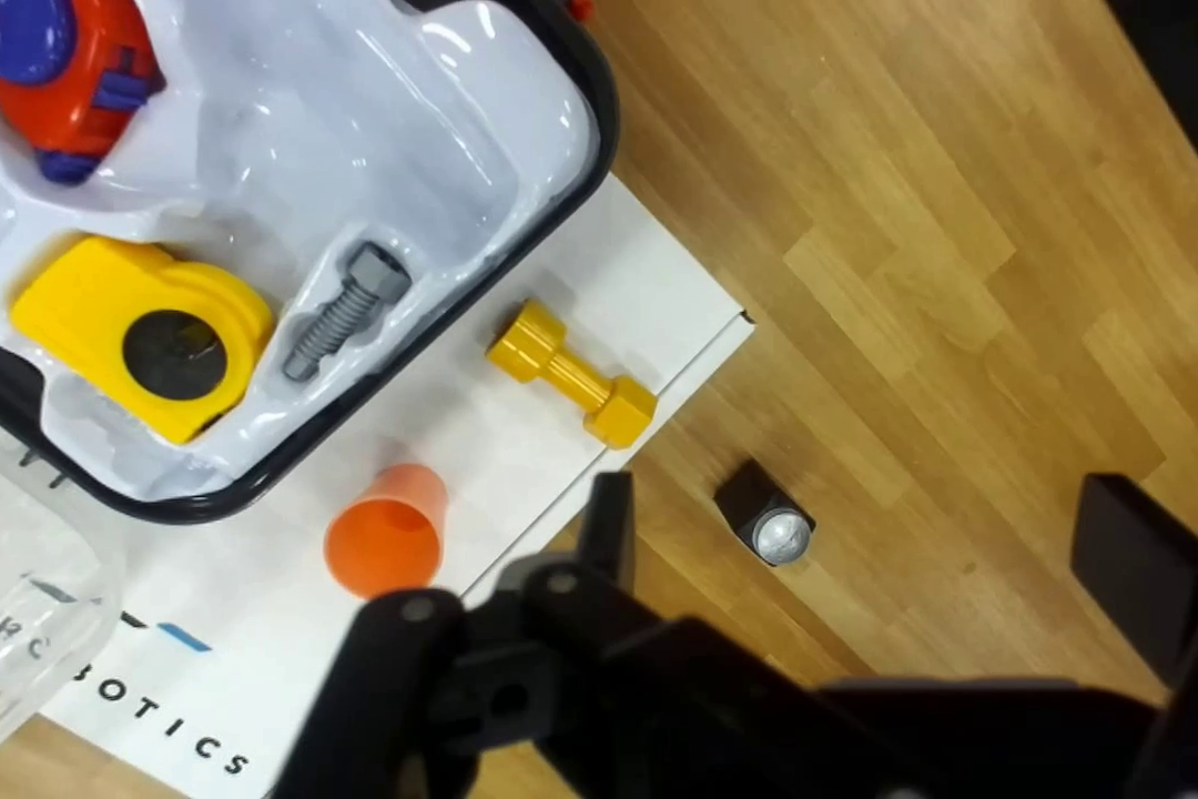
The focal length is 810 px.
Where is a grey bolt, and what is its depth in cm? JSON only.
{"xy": [346, 314], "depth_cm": 27.0}
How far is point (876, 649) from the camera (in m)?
0.555
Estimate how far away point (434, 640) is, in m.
0.101
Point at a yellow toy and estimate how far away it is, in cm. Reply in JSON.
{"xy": [91, 311], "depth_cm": 25.2}
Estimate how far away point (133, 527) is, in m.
0.326
